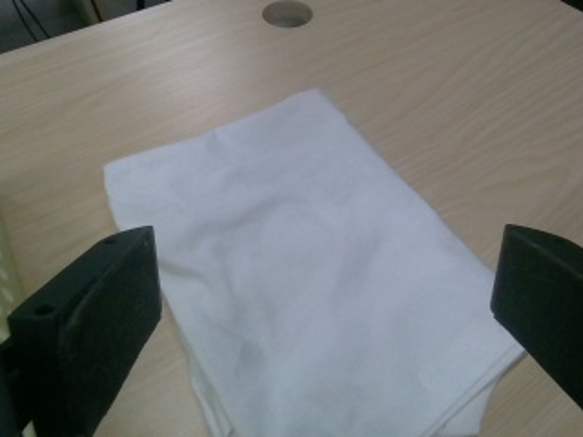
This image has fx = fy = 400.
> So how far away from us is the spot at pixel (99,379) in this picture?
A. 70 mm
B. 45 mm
A
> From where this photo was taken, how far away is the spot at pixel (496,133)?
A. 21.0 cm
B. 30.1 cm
B
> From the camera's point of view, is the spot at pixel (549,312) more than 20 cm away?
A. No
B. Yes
A
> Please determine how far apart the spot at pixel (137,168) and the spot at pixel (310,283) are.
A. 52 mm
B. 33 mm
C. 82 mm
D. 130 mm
D
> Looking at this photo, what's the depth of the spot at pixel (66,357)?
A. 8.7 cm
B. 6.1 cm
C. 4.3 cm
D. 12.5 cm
B
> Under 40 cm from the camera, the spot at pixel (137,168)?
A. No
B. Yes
B
